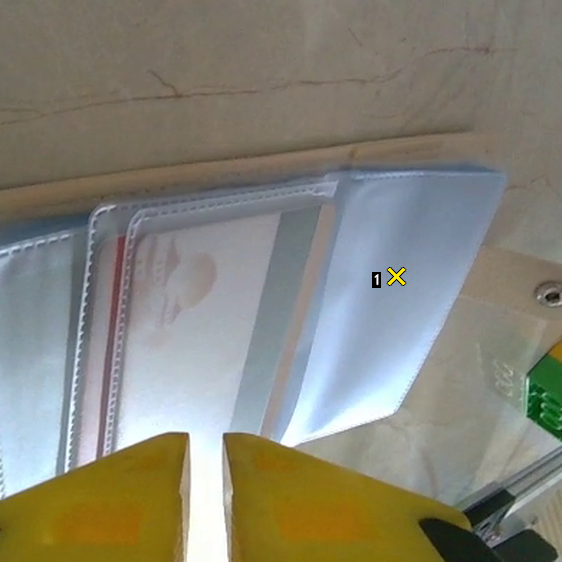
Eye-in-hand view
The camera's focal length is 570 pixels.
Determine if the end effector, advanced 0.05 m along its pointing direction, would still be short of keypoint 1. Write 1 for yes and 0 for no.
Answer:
1
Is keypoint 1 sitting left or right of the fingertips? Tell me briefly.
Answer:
To center on keypoint 1, the arm must translate right.
